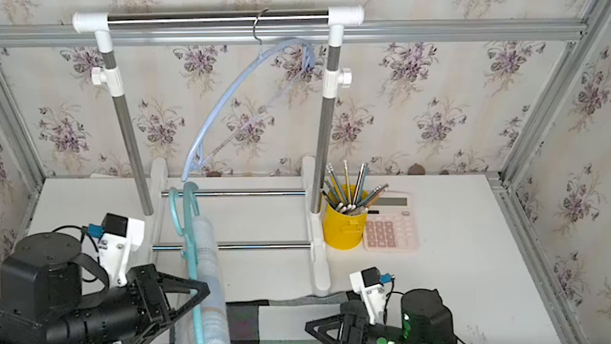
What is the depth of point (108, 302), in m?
0.504
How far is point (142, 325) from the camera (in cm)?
51.6
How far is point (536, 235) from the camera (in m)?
1.180
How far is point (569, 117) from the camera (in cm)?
106.4
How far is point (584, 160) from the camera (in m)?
1.016
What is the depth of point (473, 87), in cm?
110.0
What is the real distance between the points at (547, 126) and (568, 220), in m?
0.222
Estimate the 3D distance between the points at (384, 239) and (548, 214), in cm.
39.6
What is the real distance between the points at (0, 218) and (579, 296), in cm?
126.3
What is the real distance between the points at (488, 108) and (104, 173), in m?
0.935
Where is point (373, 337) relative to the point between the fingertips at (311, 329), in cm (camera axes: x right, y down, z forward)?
8.7, -0.4, -7.6
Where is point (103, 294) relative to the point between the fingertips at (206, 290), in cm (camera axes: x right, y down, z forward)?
-9.8, -0.7, -8.5
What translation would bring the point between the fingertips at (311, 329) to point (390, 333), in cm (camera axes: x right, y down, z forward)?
11.1, -1.1, -7.9
